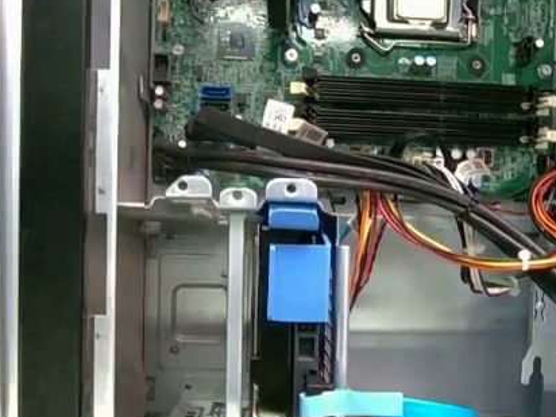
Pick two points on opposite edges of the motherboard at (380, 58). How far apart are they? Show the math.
True size ~ 24.4 cm
Endpoints: (152, 53), (554, 62)
Size in pixels = sqrt((554 - 152)**2 + (62 - 53)**2) = 402 px
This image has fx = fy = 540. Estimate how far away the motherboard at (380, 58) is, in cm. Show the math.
Depth = focal length * true size / size in pixels = 540 * 24.4 / 402 = 32.8 cm
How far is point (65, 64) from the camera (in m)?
0.157
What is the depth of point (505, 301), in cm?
35.0
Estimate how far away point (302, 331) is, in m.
0.186
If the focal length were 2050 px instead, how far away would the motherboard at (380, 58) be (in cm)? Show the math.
Depth = focal length * true size / size in pixels = 2050 * 24.4 / 402 = 124.4 cm
